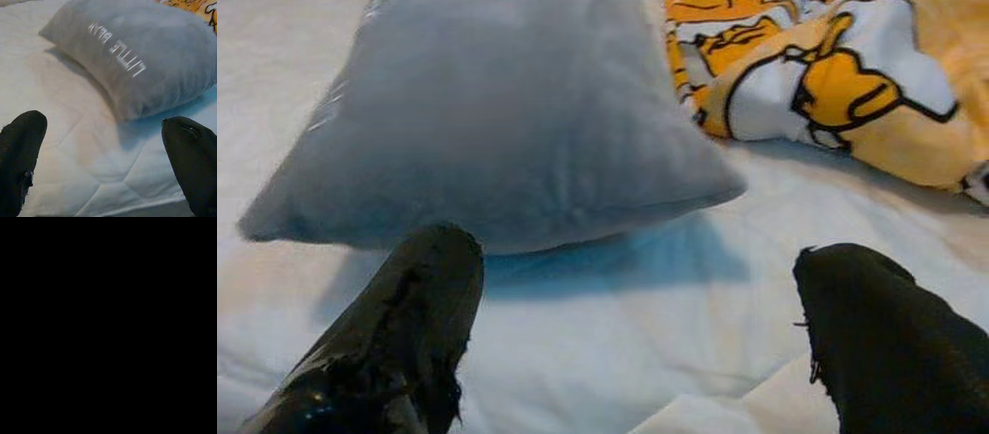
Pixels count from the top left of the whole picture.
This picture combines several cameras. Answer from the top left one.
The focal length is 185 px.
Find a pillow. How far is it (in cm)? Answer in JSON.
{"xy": [142, 49], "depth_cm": 27.0}
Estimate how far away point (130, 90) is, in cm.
25.4
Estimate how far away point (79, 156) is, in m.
0.297
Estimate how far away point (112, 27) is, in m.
0.306
